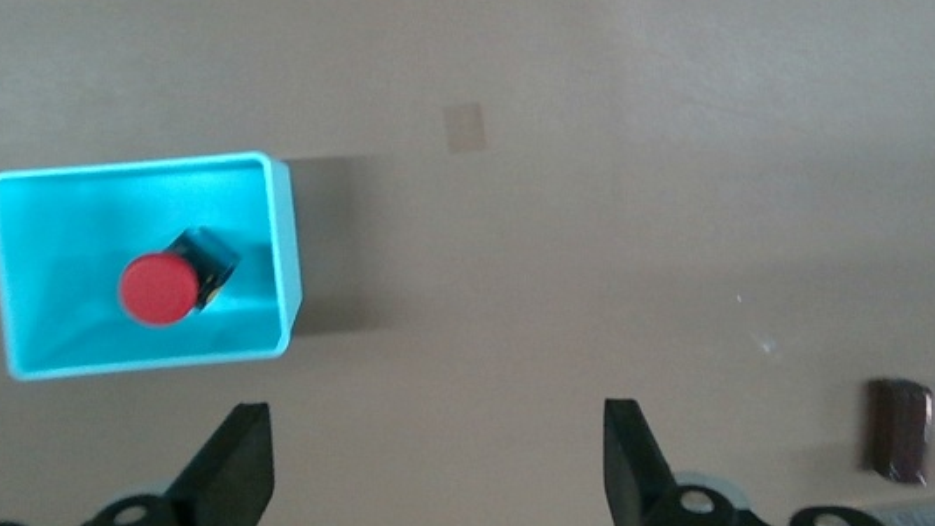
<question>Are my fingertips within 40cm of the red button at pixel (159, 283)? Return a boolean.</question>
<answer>true</answer>
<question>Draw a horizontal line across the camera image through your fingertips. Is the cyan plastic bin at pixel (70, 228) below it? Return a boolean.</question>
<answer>false</answer>
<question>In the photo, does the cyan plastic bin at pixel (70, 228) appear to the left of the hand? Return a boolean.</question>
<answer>true</answer>
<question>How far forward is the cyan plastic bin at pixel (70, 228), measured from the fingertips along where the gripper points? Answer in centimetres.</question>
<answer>approximately 24.4cm</answer>
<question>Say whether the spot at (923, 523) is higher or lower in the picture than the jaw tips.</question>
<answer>lower</answer>
